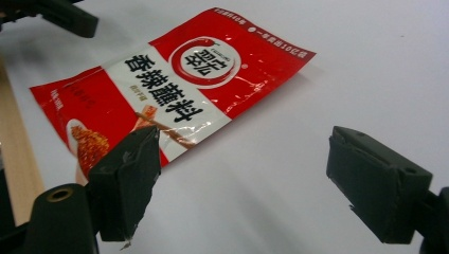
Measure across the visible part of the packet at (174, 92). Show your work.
Physical size ≈ 22.0 cm
Edge pixels: (65, 141), (289, 42)
Size in the image = √((289 − 65)² + (141 − 42)²) = 245 px
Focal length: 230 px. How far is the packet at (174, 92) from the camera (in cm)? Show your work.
Distance from the camera = focal length × physical size / size in the image = 230 × 22.0 / 245 = 20.7 cm
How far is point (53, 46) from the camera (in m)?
0.276
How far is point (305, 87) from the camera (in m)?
0.222
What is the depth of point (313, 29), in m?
0.277
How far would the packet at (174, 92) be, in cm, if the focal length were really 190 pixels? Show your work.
Distance from the camera = focal length × physical size / size in the image = 190 × 22.0 / 245 = 17.1 cm
